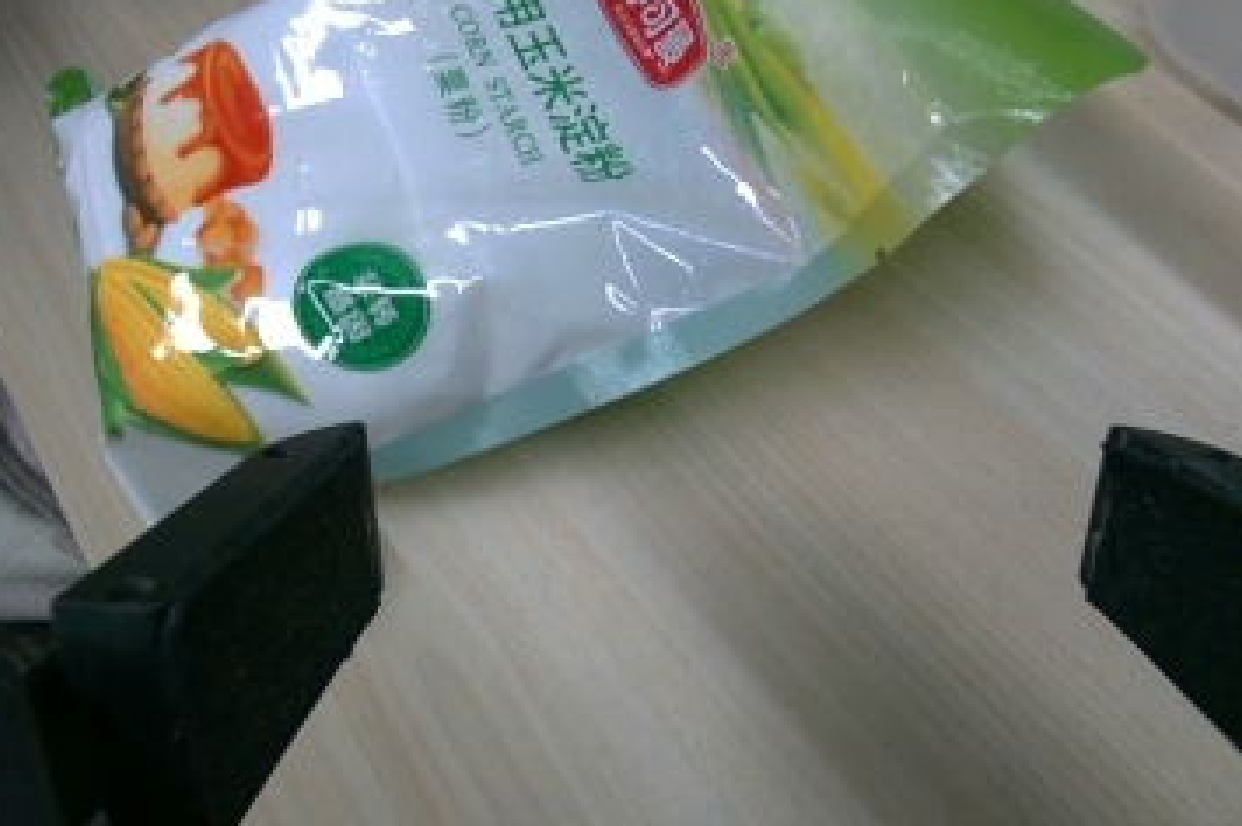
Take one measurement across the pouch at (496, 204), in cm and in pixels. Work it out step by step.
Actual size ≈ 18.8 cm
Endpoints: (87, 279), (1065, 102)
Apparent size = √((1065 − 87)² + (279 − 102)²) = 994 px
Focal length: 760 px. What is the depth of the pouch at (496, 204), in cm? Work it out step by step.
Distance = focal length × actual size / apparent size = 760 × 18.8 / 994 = 14.4 cm
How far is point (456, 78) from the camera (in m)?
0.160
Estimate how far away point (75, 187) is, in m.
0.161
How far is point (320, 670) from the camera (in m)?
0.080
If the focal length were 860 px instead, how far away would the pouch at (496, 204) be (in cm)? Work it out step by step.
Distance = focal length × actual size / apparent size = 860 × 18.8 / 994 = 16.3 cm
